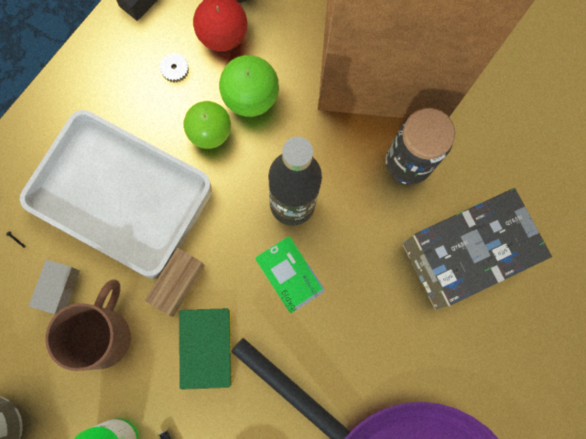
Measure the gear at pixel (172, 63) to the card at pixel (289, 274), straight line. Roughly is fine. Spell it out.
thirty-three centimetres
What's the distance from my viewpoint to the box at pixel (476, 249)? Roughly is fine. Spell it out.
seventy-nine centimetres
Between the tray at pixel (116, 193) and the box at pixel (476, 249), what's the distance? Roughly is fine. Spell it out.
forty-six centimetres
